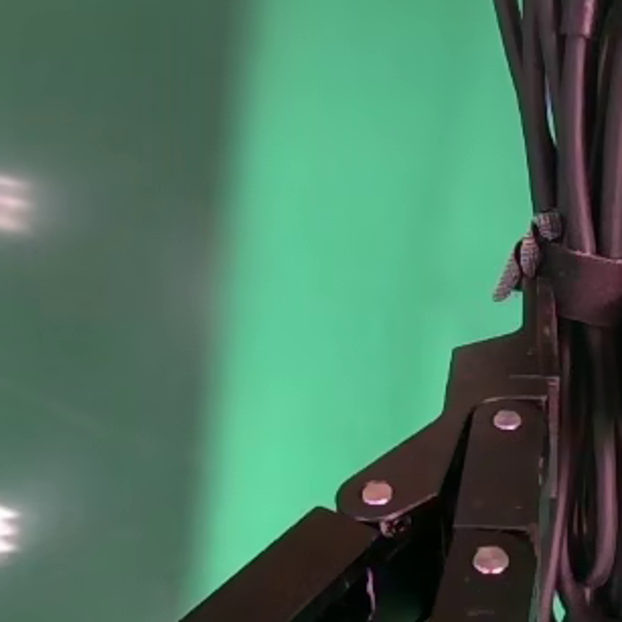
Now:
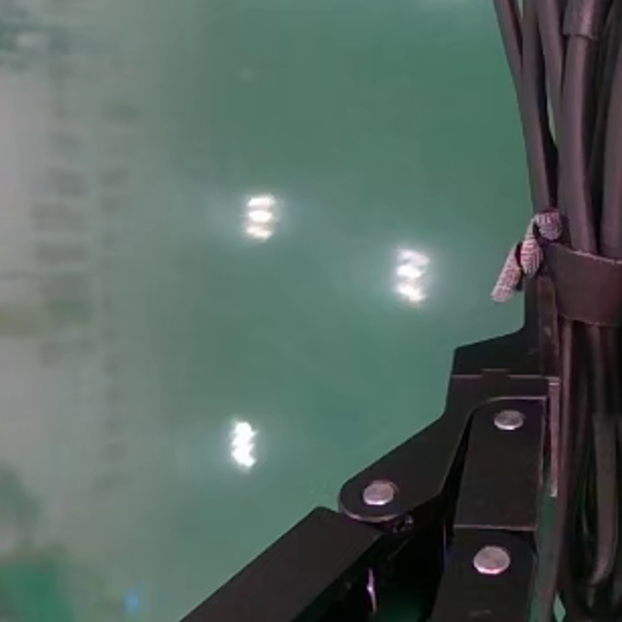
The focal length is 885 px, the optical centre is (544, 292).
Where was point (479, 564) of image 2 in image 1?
on the gripper
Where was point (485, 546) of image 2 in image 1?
on the gripper
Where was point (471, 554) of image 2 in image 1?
on the gripper
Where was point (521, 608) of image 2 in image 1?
on the gripper
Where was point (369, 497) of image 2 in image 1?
on the gripper
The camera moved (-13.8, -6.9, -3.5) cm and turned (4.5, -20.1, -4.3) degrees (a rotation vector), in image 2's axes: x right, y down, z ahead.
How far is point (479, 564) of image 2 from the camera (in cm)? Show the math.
Same point in image 1: it moves with the camera, so can't triangulate
Estimated depth ≈ 9.4 cm
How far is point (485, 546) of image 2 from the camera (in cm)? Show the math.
Same point in image 1: it moves with the camera, so can't triangulate
Estimated depth ≈ 9.7 cm
